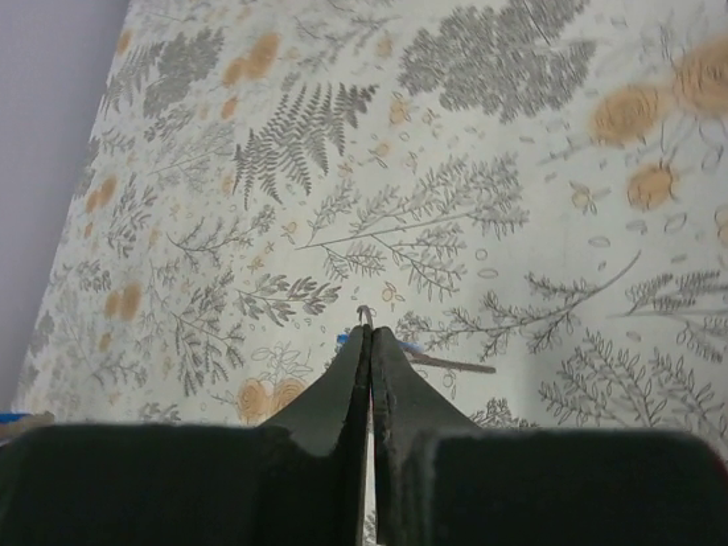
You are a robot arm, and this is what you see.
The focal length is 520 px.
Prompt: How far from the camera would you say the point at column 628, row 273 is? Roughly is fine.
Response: 0.22m

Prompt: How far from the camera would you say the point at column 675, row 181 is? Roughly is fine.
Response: 0.21m

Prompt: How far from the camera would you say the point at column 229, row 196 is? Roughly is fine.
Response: 0.44m

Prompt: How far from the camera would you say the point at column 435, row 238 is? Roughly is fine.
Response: 0.29m

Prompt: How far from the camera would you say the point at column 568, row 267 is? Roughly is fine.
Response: 0.24m

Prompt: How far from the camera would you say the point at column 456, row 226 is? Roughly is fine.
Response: 0.28m

